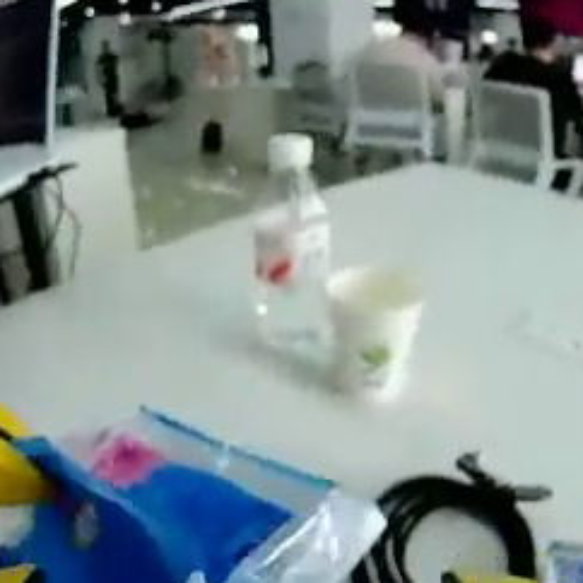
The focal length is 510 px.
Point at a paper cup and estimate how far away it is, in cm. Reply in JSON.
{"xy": [377, 326], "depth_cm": 33.0}
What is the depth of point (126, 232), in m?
2.044
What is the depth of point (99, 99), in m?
4.746
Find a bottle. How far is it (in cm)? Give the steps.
Pixel: (290, 213)
Endpoints: (256, 244), (328, 244)
Span in pixels = 328 - 256 = 72 px
Real span ~ 5.6 cm
Distance = focal length * real span / span in pixels = 510 * 5.6 / 72 = 39.7 cm
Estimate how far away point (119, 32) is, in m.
4.517
